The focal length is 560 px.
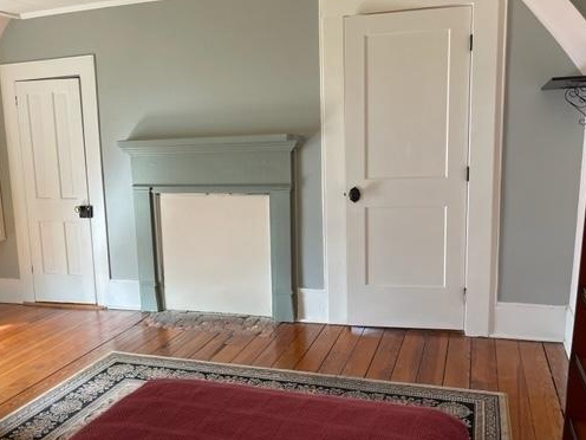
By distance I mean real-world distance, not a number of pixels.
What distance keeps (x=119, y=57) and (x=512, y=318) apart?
3.24 m

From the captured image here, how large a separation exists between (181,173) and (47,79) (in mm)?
1331

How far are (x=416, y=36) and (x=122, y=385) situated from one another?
265 cm

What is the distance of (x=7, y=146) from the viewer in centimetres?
448

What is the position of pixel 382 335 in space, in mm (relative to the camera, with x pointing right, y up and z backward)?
(581, -753, -3679)

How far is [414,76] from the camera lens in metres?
3.52

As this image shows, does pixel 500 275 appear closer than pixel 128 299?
Yes

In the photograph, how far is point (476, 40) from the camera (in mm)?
3393

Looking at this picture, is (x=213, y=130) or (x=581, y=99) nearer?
(x=581, y=99)

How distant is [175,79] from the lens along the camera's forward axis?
158 inches

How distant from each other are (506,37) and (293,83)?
1315 mm

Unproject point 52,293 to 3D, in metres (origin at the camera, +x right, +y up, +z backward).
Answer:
(-1.99, -0.61, -4.57)

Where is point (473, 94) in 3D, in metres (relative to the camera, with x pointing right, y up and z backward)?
(1.08, 0.75, -3.44)

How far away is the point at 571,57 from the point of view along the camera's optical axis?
10.7ft

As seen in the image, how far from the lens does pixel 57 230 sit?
4.48 metres

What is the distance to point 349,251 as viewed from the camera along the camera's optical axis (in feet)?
12.4

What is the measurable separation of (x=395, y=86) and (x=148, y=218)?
6.53 ft

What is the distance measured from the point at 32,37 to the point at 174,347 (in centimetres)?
264

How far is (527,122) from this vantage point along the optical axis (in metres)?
3.41

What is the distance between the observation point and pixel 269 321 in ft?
13.0
